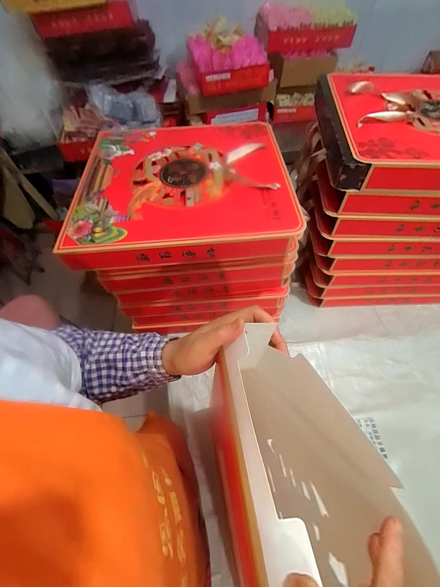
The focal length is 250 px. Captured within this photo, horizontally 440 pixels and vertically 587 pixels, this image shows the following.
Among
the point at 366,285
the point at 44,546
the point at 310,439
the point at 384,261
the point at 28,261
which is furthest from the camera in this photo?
the point at 28,261

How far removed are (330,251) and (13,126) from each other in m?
1.739

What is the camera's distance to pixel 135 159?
595mm

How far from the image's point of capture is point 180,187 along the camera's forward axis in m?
0.527

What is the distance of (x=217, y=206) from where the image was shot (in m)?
0.484

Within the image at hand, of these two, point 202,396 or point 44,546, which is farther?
point 202,396

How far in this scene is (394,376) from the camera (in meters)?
0.691

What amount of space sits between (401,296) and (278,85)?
1324mm

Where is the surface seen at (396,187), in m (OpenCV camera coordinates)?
(0.358, -0.215, 0.491)

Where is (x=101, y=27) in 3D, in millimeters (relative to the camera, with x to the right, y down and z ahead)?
(-456, -1030, 952)

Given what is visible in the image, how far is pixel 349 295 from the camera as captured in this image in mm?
765

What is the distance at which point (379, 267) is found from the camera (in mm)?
660

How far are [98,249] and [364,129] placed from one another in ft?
1.945

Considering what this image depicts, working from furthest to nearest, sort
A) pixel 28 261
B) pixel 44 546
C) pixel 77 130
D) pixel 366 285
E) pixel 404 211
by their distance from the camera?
1. pixel 28 261
2. pixel 77 130
3. pixel 366 285
4. pixel 404 211
5. pixel 44 546

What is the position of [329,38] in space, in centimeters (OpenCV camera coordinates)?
(52.6, -121.6, 115.8)

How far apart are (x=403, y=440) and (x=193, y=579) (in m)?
0.578

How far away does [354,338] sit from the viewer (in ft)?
2.447

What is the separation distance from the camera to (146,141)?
62.1 centimetres

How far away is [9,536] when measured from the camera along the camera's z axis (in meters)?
0.138

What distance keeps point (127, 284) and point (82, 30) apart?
46.52 inches

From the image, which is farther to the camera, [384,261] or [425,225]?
[384,261]

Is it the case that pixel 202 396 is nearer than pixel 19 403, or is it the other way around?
pixel 19 403

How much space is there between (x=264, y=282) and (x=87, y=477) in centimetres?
50.2
